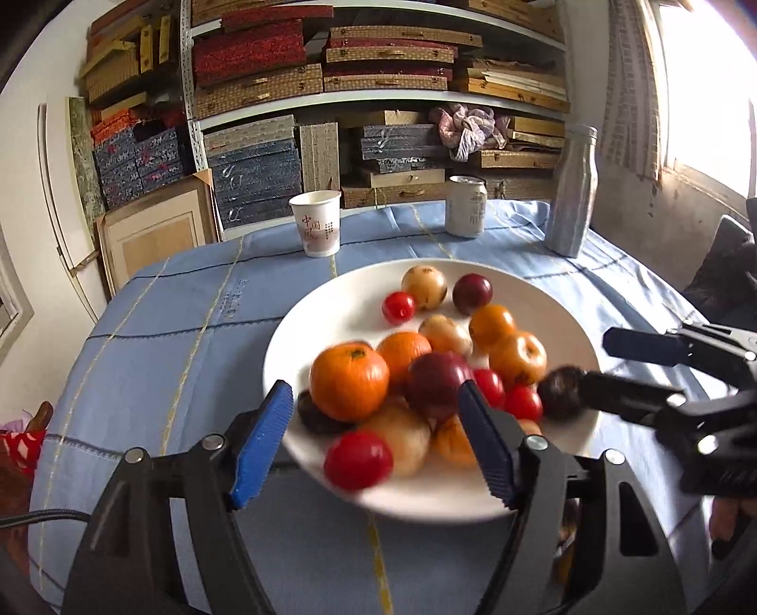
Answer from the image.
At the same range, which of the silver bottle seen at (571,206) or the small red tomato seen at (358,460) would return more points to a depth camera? the silver bottle
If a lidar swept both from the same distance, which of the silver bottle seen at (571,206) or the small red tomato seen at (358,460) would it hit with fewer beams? the small red tomato
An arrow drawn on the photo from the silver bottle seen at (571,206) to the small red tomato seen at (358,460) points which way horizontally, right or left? left
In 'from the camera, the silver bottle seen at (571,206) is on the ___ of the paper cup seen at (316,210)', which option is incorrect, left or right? left
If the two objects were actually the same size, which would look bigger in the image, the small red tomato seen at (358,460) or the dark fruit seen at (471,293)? the small red tomato
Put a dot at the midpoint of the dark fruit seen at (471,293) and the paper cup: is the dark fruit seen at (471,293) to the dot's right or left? right
